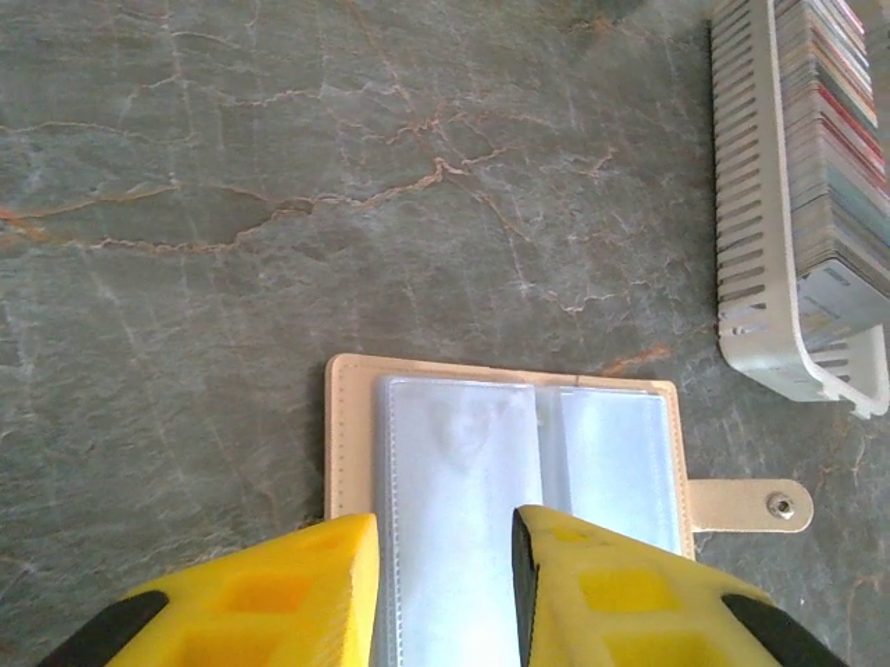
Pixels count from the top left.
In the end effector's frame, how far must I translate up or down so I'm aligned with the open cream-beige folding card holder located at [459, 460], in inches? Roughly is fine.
Down: 1 in.
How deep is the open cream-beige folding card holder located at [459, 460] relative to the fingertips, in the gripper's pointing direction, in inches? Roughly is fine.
2 in.
